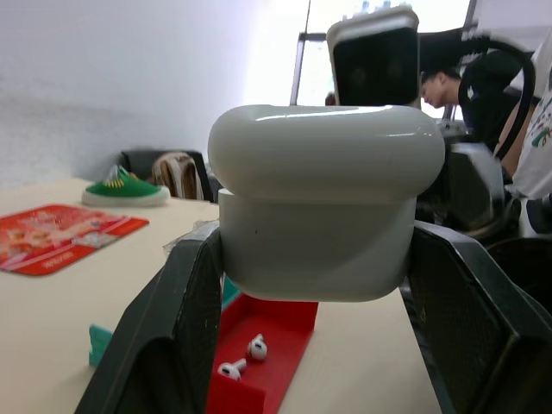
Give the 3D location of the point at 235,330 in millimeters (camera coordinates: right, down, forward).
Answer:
(-33, 118, 330)

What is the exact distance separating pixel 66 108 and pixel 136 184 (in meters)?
0.345

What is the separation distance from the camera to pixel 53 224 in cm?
56.1

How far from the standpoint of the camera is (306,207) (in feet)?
0.277

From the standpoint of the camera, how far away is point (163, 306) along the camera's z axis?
0.205 feet

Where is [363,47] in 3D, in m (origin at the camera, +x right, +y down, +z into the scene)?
(0.047, -0.082, 0.170)

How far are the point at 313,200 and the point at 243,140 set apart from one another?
0.072 ft

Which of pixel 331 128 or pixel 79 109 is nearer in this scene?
pixel 331 128

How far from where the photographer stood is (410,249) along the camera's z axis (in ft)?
0.297

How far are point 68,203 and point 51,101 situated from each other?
31.9 cm

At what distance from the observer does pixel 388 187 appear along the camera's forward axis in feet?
0.250

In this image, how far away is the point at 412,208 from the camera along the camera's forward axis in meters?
0.086

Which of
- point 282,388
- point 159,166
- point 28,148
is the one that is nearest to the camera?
point 282,388

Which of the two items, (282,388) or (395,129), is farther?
(282,388)

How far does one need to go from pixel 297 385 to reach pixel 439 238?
238 millimetres

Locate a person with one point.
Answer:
(449, 85)

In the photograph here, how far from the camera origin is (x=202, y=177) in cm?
128.5

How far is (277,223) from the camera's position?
0.284ft
